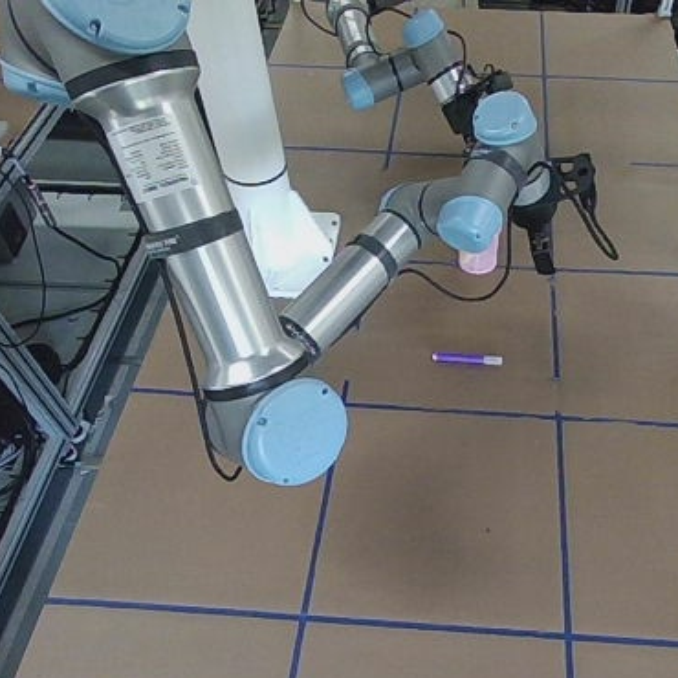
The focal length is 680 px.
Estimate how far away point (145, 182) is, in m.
0.607
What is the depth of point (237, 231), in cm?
64.9
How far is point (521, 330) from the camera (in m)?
1.362
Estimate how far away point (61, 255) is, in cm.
258.3
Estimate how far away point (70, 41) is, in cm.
54.4
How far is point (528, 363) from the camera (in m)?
1.313
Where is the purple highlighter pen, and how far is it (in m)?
(451, 358), 1.314 m
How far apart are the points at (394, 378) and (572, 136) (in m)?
0.927
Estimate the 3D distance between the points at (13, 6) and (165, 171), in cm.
18.9
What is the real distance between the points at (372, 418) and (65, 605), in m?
0.573
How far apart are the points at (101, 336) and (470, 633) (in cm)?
188.1
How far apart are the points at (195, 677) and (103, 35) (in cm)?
80.5
